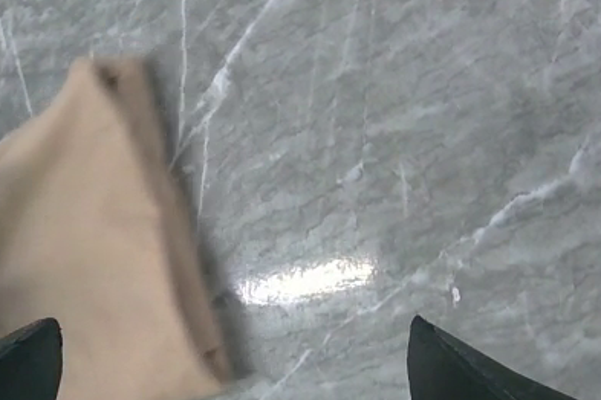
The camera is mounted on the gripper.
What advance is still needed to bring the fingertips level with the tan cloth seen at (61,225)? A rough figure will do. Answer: about 20 centimeters
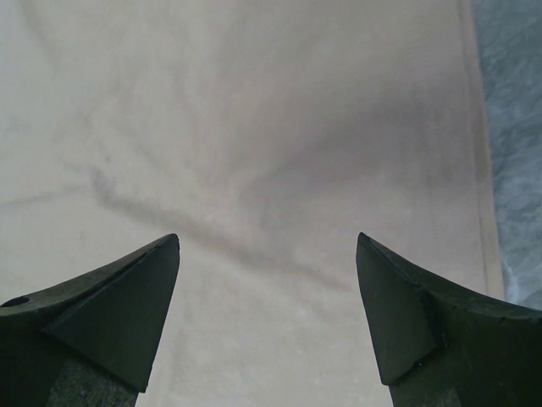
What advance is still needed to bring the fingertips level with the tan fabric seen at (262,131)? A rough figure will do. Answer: about 6 centimeters
